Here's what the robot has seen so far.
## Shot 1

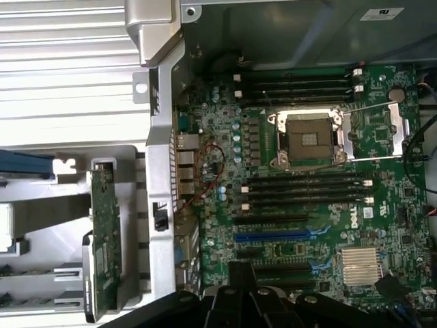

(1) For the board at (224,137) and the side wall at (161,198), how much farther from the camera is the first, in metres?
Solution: 0.154 metres
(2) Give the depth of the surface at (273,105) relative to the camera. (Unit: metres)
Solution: 0.341 metres
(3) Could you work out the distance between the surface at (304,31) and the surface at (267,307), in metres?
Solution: 0.255 metres
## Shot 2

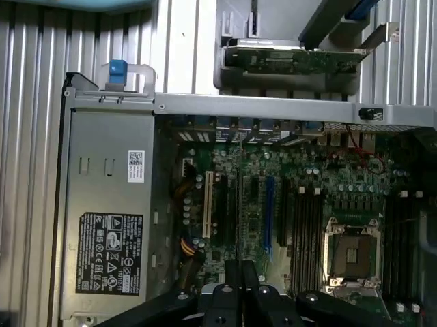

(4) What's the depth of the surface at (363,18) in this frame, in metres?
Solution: 0.341 metres
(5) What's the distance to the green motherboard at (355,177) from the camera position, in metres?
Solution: 0.365 metres
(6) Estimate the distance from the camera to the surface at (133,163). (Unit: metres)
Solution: 0.213 metres
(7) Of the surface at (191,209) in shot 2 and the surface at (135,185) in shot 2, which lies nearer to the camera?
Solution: the surface at (135,185) in shot 2
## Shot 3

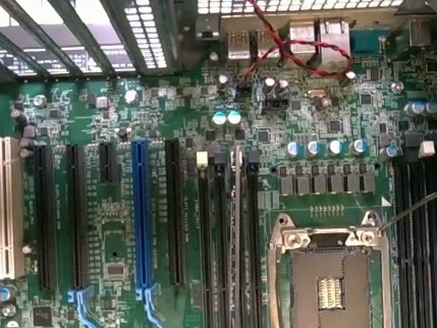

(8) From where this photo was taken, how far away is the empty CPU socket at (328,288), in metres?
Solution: 0.251 metres
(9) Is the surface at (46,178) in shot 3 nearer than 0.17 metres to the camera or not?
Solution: no
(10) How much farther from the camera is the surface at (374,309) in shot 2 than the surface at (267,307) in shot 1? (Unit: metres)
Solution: 0.267 metres
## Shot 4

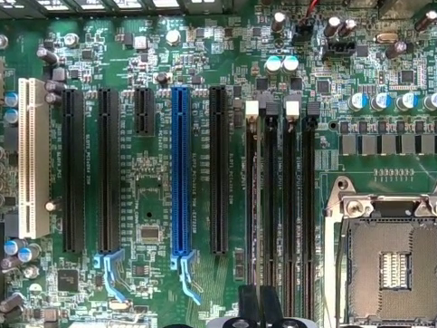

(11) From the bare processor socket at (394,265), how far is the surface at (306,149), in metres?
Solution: 0.080 metres
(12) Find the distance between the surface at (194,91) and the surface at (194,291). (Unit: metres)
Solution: 0.113 metres
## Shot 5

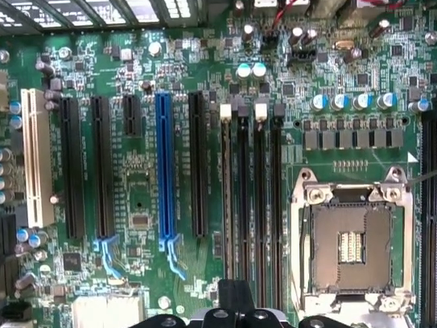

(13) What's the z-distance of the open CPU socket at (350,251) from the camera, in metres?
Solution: 0.203 metres
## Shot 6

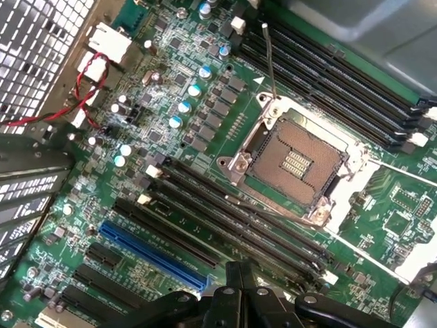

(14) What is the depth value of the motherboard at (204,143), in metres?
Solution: 0.200 metres
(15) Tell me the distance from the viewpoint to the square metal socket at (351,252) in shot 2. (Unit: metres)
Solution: 0.362 metres
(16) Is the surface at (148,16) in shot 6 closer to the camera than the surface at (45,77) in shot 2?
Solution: yes
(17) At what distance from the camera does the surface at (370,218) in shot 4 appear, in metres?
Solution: 0.192 metres
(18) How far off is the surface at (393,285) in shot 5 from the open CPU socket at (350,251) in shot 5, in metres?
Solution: 0.035 metres
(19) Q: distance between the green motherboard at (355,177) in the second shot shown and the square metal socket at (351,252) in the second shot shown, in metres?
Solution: 0.102 metres
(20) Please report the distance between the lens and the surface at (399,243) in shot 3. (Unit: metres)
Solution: 0.254 metres
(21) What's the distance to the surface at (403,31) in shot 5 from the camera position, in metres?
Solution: 0.199 metres
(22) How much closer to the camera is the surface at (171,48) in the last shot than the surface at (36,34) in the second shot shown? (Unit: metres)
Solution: 0.180 metres
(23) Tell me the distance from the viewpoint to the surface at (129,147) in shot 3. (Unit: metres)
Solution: 0.256 metres
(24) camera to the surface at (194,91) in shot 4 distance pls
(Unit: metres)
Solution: 0.201 metres
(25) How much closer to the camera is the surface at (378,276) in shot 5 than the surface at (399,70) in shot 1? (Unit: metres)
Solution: 0.140 metres
